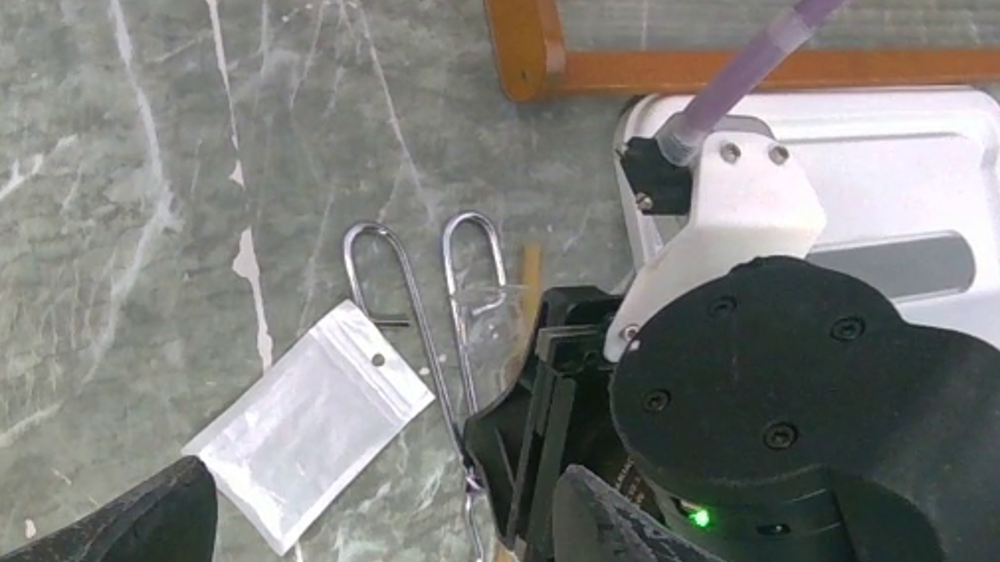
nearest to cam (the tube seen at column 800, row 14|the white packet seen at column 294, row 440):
the tube
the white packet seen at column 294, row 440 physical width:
5.8 centimeters
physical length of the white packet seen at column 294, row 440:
9.4 centimeters
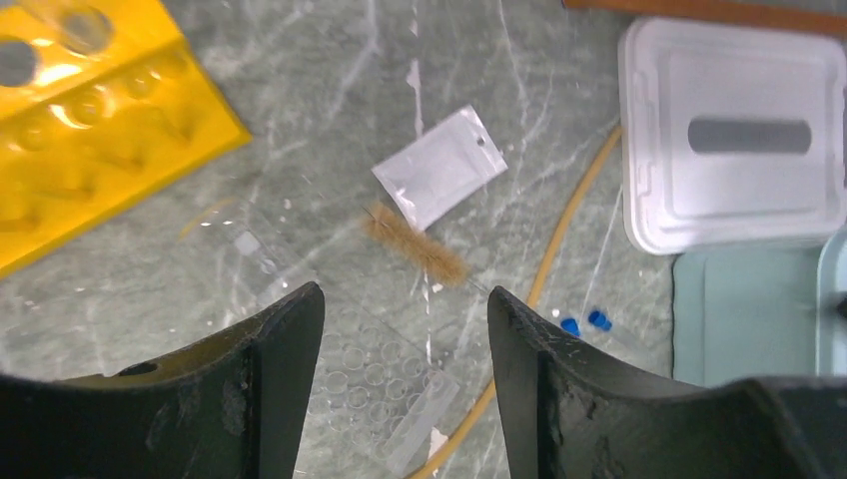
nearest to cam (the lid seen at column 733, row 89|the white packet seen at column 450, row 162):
the white packet
